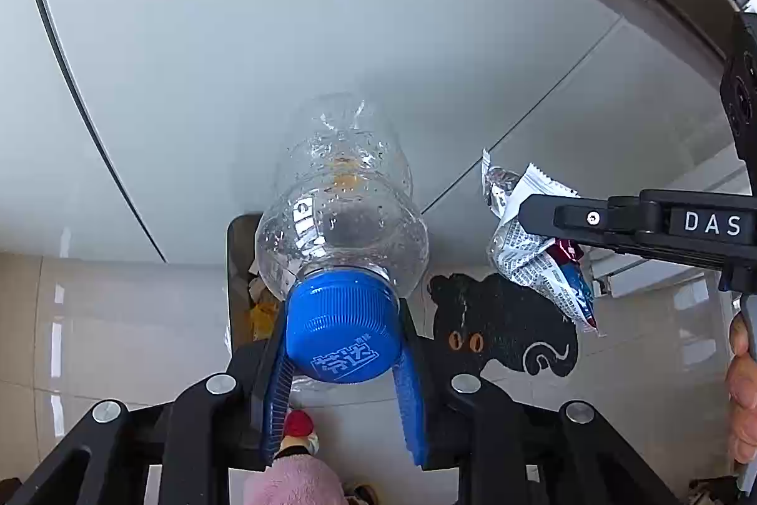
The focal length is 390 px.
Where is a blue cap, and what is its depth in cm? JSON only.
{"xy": [342, 324], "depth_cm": 8.6}
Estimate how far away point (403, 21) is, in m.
0.214
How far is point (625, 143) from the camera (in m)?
0.362
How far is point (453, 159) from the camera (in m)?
0.381
